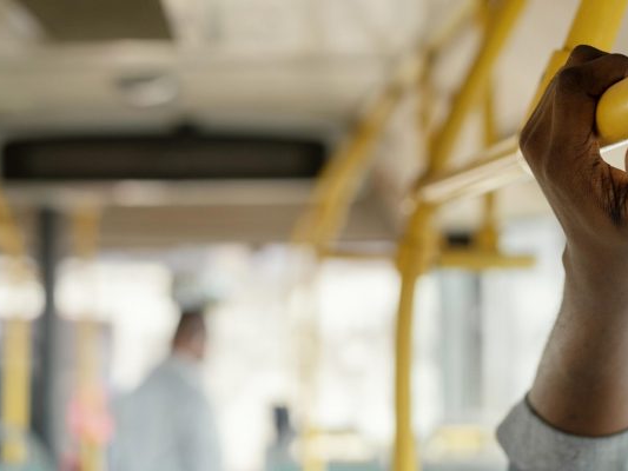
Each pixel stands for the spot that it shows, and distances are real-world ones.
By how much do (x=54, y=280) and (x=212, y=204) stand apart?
1000 mm

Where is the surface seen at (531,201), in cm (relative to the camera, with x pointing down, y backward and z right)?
(-13, -368, 84)

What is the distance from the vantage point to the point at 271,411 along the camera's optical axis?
588 cm

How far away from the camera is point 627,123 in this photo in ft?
2.04

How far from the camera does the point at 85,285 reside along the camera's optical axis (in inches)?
205

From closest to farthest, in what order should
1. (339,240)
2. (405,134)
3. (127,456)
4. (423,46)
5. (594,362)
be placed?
(594,362), (423,46), (127,456), (405,134), (339,240)

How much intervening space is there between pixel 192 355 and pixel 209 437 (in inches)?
13.1

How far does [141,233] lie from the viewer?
5.98 m

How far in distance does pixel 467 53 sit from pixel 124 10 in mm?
960

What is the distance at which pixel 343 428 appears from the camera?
445cm

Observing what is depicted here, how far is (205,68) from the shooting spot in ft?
11.8

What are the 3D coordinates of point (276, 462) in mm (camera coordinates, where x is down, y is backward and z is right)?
(1034, -4403, -171)

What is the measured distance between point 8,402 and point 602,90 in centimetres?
481

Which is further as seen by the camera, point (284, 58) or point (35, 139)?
point (35, 139)

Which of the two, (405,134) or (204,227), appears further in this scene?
(204,227)

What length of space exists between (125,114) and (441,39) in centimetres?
224

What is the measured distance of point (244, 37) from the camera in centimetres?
298

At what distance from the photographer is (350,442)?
16.0 ft

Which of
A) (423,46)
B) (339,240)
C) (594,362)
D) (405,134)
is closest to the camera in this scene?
(594,362)

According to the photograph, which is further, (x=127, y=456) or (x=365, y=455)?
(x=365, y=455)

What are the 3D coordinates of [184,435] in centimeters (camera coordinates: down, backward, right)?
(70, -343, -46)

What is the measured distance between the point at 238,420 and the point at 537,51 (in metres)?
7.29

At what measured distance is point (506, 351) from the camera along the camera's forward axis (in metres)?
5.09
